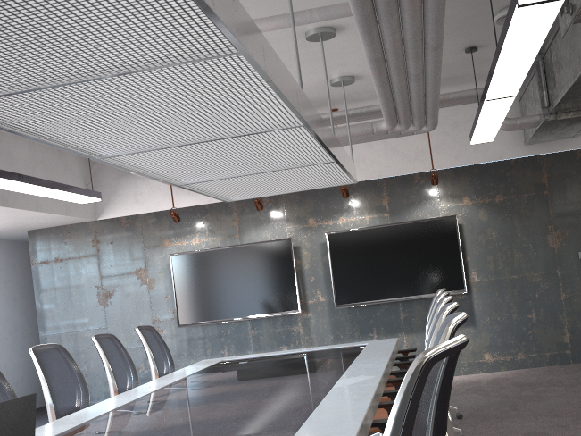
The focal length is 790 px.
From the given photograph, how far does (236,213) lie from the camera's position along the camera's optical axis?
1019 cm

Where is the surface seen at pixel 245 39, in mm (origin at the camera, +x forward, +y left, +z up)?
(3165, 176, 700)

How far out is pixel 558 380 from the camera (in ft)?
27.3

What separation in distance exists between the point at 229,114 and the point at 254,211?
5863mm

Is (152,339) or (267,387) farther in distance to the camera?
(152,339)

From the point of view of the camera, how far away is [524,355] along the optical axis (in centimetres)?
947

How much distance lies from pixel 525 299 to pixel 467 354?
0.96m

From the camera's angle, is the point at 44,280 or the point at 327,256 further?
the point at 44,280

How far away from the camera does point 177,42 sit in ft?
9.85

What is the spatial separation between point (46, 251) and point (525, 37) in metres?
8.04

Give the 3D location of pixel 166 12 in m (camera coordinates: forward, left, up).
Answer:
(2.68, 0.41, 0.68)

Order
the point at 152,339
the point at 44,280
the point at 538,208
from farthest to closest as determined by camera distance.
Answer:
the point at 44,280 → the point at 538,208 → the point at 152,339

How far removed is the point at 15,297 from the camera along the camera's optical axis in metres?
11.8

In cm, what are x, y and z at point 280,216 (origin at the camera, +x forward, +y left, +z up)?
(1009, 12, 1)

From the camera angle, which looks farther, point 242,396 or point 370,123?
point 370,123

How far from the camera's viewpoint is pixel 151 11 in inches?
104

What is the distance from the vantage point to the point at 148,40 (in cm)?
294

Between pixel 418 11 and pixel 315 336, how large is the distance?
600cm

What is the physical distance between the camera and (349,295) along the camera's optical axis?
975 cm

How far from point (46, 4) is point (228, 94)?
145 cm

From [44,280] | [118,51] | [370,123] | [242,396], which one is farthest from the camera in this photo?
[44,280]

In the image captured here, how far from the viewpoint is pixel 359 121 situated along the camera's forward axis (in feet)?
32.8

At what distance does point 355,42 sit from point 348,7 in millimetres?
1492
